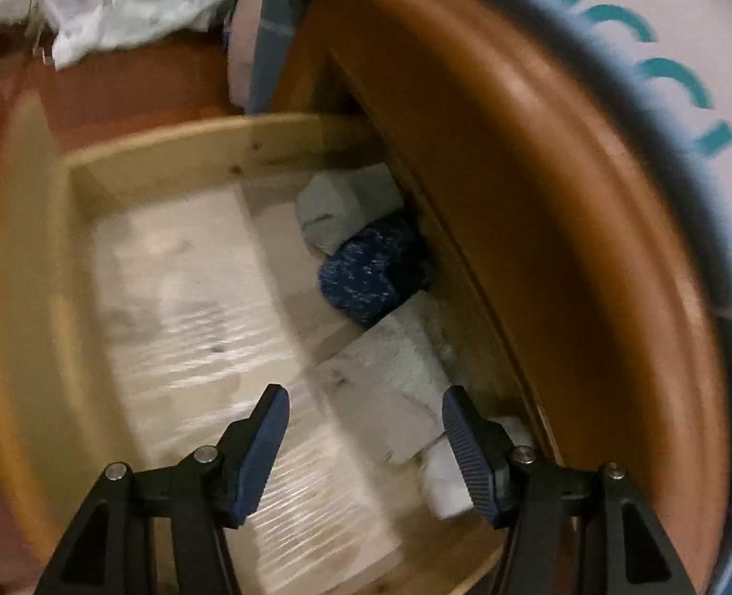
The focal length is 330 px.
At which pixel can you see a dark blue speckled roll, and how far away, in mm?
[370, 276], 236 mm

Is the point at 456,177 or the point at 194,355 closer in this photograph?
the point at 456,177

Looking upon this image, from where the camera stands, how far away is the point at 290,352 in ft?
0.748

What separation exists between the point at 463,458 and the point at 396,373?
118mm

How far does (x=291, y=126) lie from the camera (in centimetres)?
22.0

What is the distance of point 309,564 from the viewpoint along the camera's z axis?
0.559 ft

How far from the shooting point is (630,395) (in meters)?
0.066

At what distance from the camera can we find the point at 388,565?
0.190 metres

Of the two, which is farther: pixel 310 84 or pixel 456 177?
pixel 310 84

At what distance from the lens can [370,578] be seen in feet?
0.591

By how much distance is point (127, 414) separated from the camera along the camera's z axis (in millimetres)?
158

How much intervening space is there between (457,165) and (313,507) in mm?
223

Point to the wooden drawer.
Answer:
(20, 319)

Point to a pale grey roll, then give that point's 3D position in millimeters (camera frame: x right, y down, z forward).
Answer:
(346, 205), at (-15, -71, 243)

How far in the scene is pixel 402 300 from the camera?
0.800ft

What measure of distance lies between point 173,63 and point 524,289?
0.990 m

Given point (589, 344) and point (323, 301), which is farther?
point (323, 301)

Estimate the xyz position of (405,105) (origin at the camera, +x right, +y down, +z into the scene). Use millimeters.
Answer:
(18, -87, 128)

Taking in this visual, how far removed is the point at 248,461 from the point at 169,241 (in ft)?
0.666

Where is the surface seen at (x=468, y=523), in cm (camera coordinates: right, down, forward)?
(8.8, 19.2, 21.9)
